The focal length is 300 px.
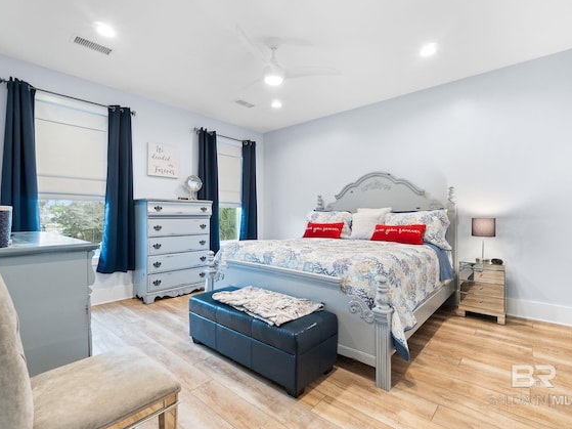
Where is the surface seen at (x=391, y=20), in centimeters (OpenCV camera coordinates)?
(90, -166, 252)

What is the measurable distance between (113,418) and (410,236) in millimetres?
3034

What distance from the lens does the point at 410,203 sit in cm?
400

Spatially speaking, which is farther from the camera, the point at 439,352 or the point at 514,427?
the point at 439,352

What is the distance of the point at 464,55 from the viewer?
3.09m

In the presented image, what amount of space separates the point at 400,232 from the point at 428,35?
1.97 metres

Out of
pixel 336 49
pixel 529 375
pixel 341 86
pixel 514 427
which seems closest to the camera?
pixel 514 427

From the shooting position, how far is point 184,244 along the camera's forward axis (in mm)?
4141

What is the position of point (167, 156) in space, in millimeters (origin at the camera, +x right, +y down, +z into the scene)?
(-1781, -876, 4430)

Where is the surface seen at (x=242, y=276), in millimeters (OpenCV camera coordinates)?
(-430, 610, 2892)

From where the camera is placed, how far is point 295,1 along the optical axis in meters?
2.28

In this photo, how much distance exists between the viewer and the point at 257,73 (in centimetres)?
347

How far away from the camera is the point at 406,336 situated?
2.17 meters

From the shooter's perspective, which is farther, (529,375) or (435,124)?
(435,124)

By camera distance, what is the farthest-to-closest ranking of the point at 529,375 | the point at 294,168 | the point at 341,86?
the point at 294,168 → the point at 341,86 → the point at 529,375

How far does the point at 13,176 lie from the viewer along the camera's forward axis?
308 cm

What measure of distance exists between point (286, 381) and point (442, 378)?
112 cm

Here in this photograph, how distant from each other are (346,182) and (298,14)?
107 inches

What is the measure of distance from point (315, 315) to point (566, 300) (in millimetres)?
2832

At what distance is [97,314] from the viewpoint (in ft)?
10.9

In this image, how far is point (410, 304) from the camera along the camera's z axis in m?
2.25

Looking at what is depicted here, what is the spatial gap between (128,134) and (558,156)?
5039 mm
